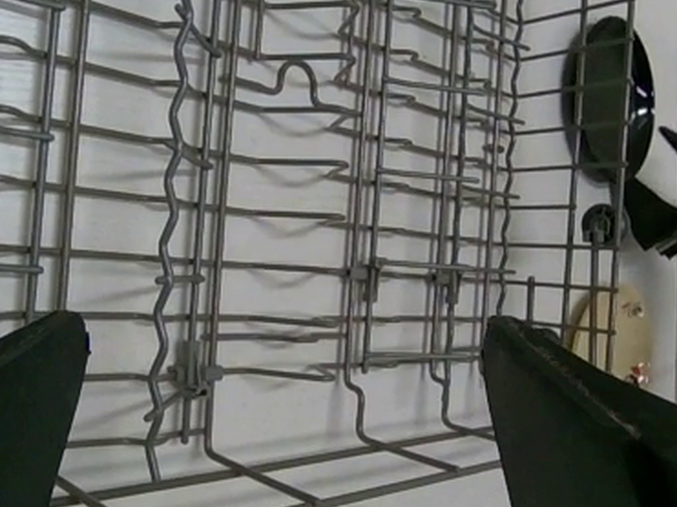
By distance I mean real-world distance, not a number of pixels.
Pixel (135, 400) and pixel (280, 148) are 160 mm apart.
Pixel (280, 148) appears at a camera distance of 410 mm.
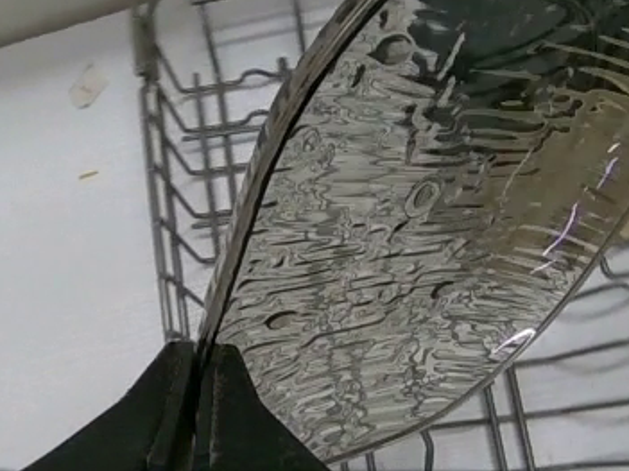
Pixel (405, 61) and pixel (108, 13) are 400 mm apart.
Pixel (81, 119) appears at a camera distance of 467 mm.
